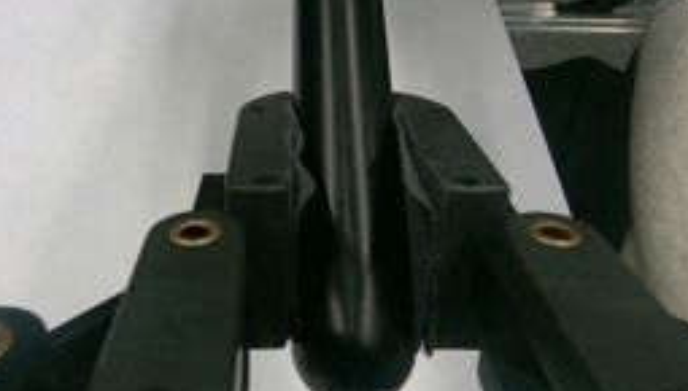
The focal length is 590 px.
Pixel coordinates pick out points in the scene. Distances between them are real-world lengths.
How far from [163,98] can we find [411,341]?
0.187 metres

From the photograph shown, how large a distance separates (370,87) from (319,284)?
0.130 ft

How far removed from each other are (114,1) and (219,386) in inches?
11.08

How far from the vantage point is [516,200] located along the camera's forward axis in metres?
0.215

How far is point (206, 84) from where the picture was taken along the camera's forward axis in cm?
24.9

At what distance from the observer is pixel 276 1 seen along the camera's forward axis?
0.288 metres

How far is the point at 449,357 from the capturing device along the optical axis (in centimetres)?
17.8

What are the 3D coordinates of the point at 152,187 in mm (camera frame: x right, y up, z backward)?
(-71, 3, -213)

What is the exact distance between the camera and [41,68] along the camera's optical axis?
25.2 cm

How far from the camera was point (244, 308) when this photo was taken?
0.215 feet

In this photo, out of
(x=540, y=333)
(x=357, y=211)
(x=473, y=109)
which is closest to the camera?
(x=540, y=333)

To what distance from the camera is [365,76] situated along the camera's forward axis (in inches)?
4.33

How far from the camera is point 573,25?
128.7 cm

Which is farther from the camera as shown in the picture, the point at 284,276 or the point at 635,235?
the point at 635,235

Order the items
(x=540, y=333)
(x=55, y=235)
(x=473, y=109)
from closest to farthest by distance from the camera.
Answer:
1. (x=540, y=333)
2. (x=55, y=235)
3. (x=473, y=109)

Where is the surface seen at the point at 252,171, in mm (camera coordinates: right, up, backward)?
(-13, 4, -85)

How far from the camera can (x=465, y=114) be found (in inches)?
9.50

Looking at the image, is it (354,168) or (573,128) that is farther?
(573,128)

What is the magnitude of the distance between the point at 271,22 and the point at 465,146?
20.5 cm

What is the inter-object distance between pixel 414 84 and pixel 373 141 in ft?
0.509

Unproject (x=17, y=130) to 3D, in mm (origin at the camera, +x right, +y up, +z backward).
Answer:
(-134, 26, -228)

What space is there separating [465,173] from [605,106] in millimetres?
289

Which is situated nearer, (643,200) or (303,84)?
(303,84)
